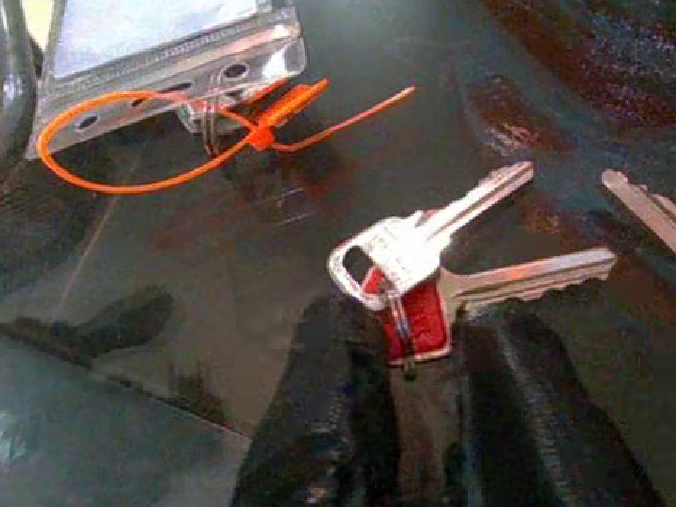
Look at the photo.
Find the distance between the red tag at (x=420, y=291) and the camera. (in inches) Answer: about 4.2 in
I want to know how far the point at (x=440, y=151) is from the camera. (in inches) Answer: about 5.2 in
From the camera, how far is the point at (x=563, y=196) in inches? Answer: about 4.6 in
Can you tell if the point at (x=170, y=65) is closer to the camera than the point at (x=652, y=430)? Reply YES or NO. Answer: NO
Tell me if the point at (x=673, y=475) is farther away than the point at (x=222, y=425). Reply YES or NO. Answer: NO
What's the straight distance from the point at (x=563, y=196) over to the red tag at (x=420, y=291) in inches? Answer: about 1.5 in
